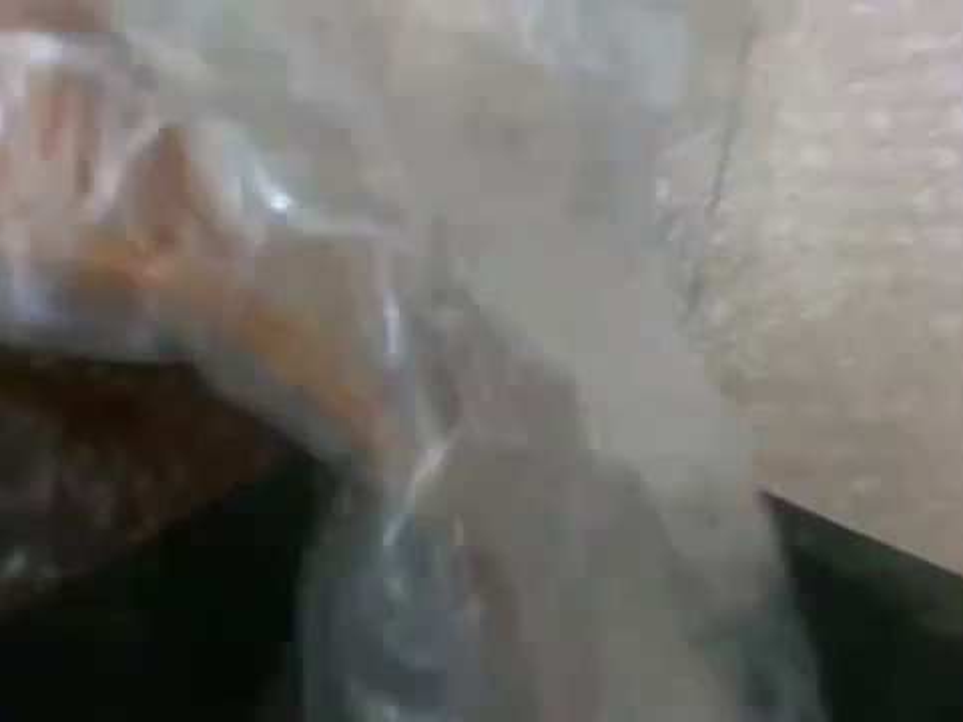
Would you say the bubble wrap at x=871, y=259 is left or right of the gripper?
right
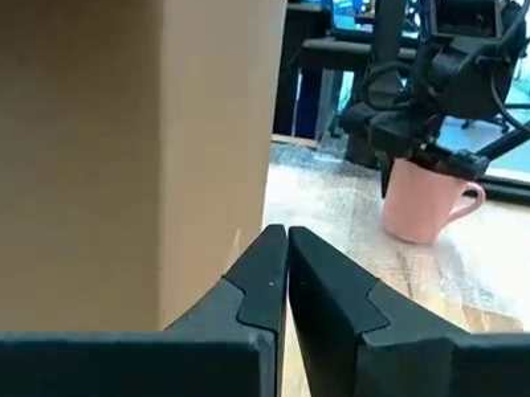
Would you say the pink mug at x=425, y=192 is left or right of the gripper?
right
